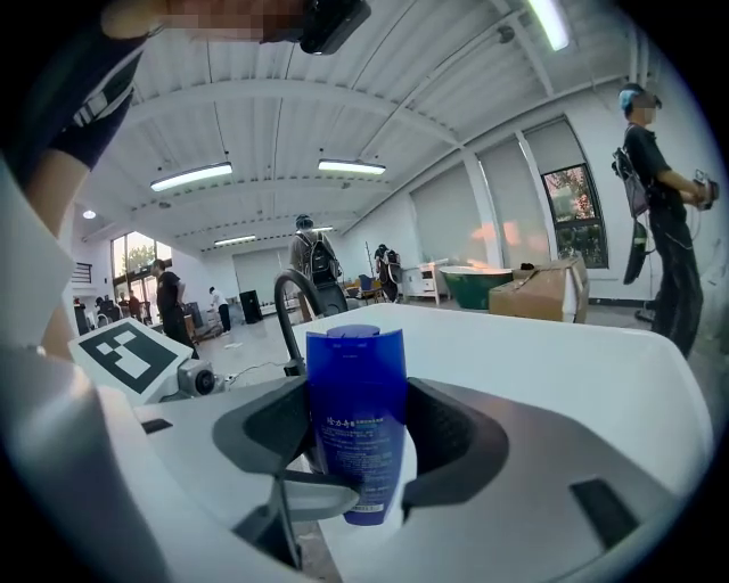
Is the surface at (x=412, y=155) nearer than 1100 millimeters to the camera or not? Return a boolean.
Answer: False
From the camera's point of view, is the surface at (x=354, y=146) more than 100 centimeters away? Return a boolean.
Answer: True
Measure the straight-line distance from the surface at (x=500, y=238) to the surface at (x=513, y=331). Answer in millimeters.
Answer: 2854
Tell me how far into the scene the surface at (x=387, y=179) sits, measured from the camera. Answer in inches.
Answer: 140
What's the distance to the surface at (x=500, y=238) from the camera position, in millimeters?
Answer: 2381
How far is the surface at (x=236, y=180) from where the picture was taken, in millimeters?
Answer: 2304
